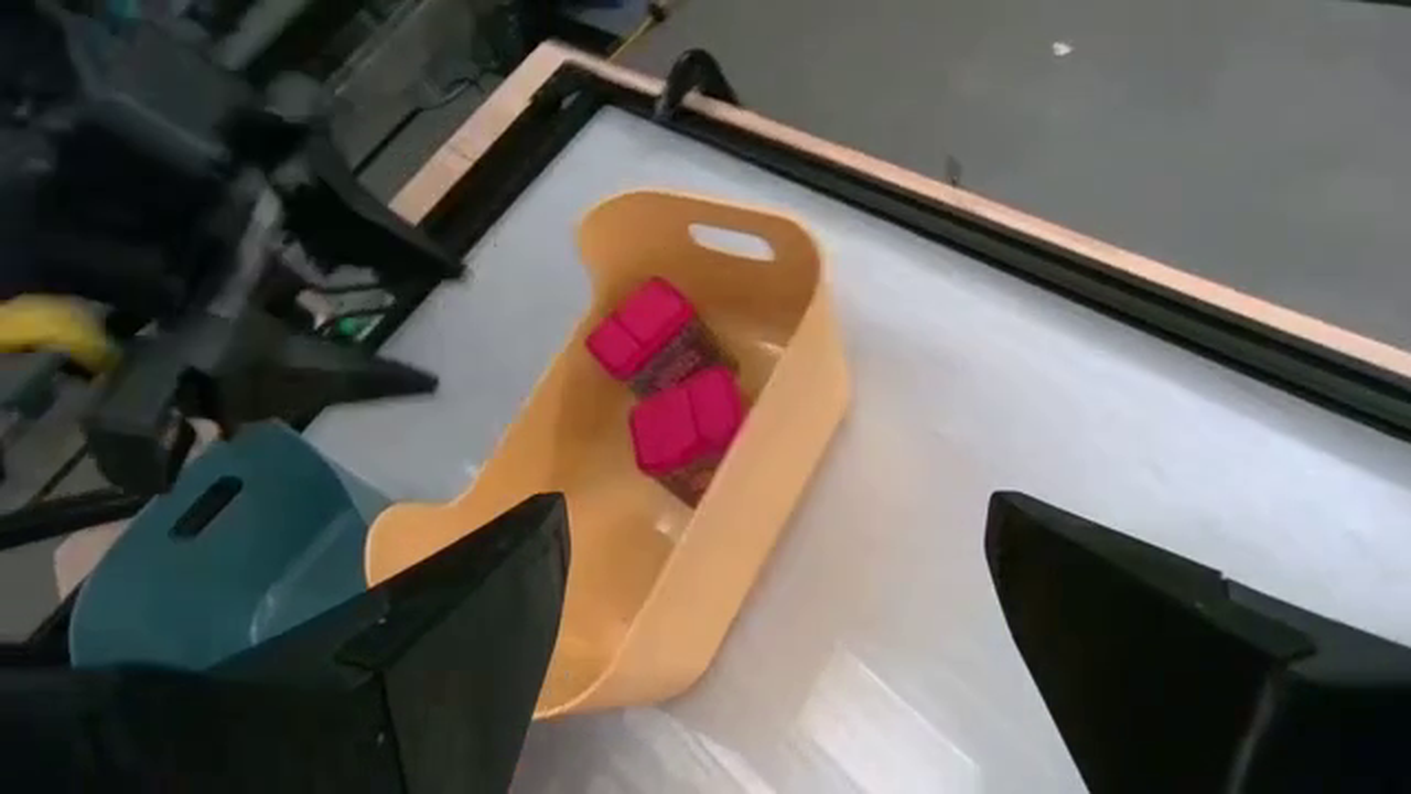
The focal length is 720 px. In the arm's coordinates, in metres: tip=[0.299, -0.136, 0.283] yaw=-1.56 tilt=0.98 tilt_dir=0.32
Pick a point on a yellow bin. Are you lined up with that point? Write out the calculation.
Yellow bin: pixel (620, 662)
Where the gripper would land if lowered straight down: (993, 737)
Gap right in the image ≈ -0.136 m
Gap up in the image ≈ 0.022 m
Image right, in the arm's axes = (cos(yaw), sin(yaw)) = (cos(-1.56), sin(-1.56)) = (0.011, -1.000)
Image up, in the arm's axes = (-sin(yaw), cos(yaw)) = (1.000, 0.011)
Move = gap right · image right + gap up · image up = -0.136 · (0.011, -1.000) + 0.022 · (1.000, 0.011) = (0.021, 0.136) m
Target = tip + move = (0.299, -0.136) + (0.021, 0.136) = (0.320, 0.000) m
Distance to move = √(0.021² + 0.136²) = 0.138 m
Lined up (within 0.02 m)? 0.138 ≥ 0.02, so no
